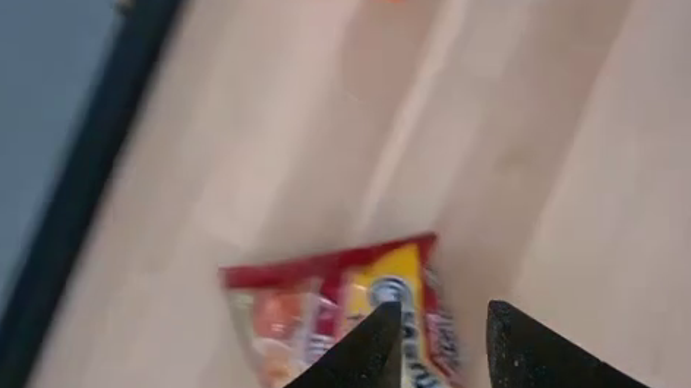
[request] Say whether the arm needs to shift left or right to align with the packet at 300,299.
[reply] left
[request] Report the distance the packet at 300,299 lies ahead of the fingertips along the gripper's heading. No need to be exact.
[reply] 11 cm
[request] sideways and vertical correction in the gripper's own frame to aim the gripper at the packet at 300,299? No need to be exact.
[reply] left 6 cm, then down 5 cm
